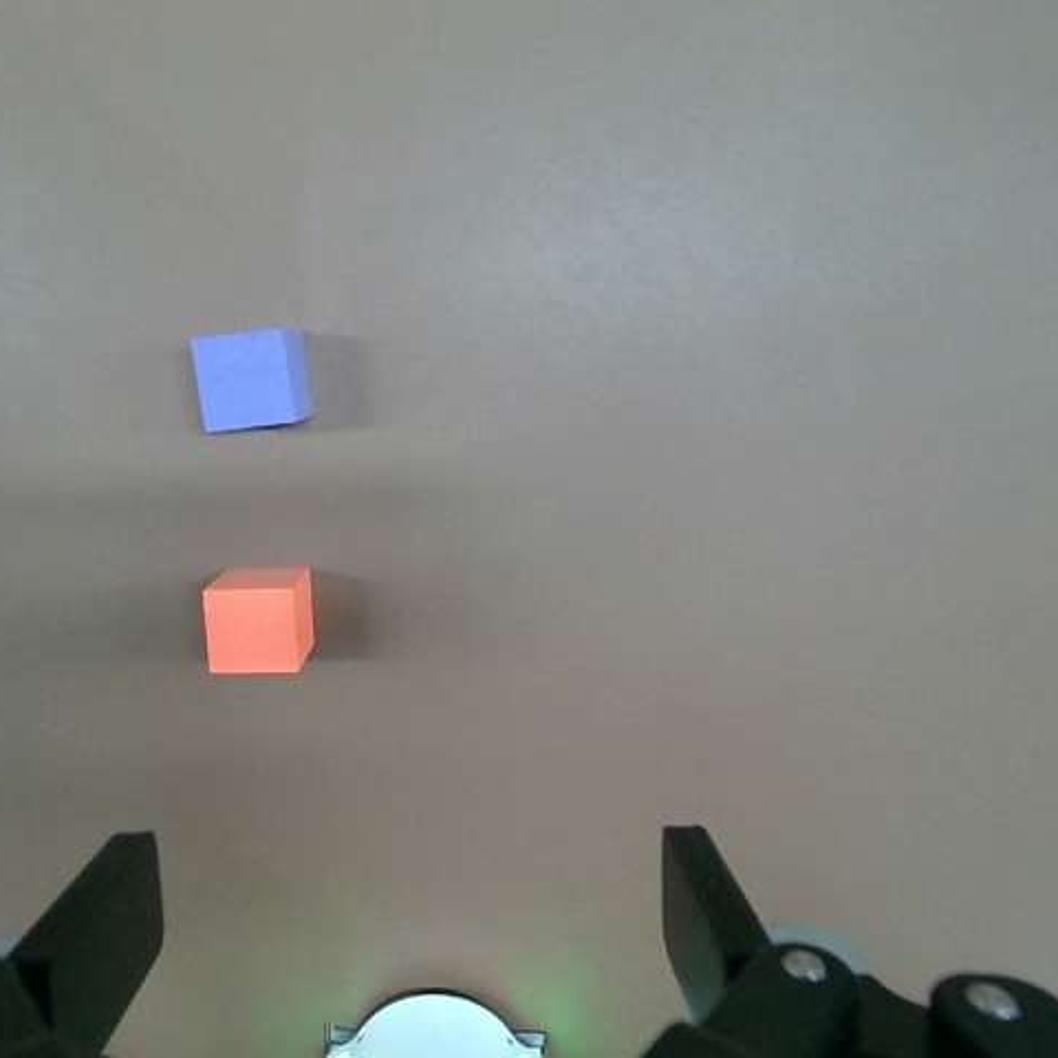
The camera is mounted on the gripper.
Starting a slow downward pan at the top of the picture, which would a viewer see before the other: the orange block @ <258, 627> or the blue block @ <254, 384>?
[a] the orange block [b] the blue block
[b]

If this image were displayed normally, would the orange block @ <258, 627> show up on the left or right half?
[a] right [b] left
[b]

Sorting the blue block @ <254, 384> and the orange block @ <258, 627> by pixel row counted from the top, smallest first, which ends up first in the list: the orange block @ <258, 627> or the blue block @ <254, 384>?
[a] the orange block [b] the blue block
[b]

